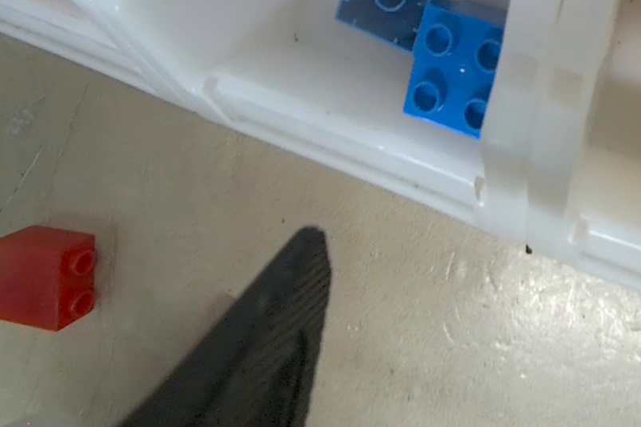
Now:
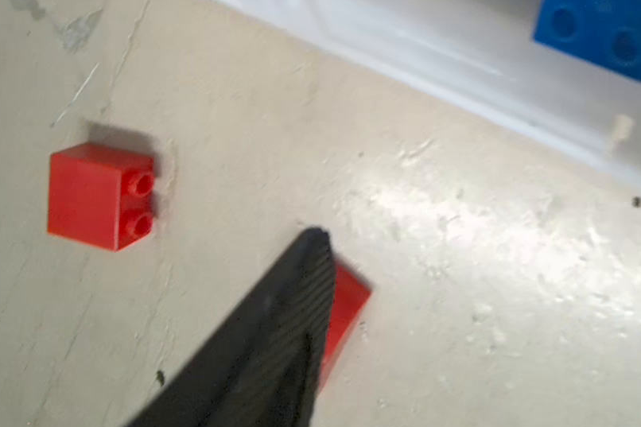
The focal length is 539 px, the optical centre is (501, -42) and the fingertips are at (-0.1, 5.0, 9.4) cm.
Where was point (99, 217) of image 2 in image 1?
[42, 298]
